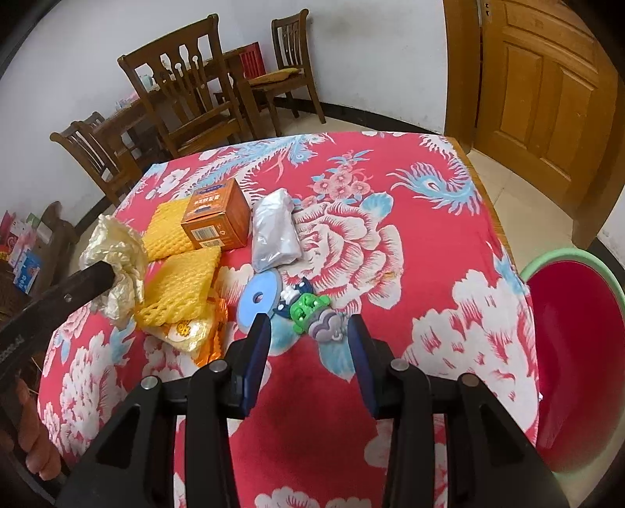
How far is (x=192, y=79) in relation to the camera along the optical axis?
686 millimetres

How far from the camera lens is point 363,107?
4.407ft

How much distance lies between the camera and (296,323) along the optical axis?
0.146 m

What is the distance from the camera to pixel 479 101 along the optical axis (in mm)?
861

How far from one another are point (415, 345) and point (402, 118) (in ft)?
4.792

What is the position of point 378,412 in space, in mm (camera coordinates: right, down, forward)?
(22, 50, 64)

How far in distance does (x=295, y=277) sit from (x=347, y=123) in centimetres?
170.1

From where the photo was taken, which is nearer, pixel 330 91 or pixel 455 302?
pixel 455 302

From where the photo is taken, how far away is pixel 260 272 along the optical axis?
180 mm

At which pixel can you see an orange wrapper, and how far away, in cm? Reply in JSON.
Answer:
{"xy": [195, 335], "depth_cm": 13.9}

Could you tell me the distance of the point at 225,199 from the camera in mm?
181

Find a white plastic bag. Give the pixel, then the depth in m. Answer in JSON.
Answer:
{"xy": [275, 231], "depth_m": 0.174}

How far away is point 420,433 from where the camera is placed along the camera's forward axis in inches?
1.82

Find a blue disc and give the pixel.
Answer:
(254, 312)

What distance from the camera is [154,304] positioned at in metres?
0.137

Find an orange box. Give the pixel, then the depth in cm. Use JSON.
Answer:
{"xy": [217, 218], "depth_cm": 17.5}

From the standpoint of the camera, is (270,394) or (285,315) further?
(285,315)

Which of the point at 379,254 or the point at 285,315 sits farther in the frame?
the point at 379,254

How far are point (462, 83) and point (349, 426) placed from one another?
1.285 m

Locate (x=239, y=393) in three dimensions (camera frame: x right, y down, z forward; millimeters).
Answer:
(-24, 45, 69)

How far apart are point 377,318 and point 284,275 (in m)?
0.076
